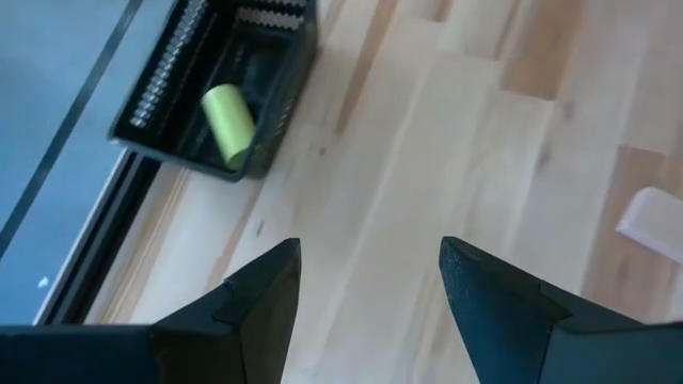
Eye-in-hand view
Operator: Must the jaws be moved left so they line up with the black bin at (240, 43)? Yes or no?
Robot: yes
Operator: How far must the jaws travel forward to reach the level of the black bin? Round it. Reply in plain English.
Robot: The axial distance from the jaws to the black bin is 24 cm.
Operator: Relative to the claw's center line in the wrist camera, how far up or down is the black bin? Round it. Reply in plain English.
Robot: To line the gripper up with the black bin in its own frame, it must move 8 cm up.
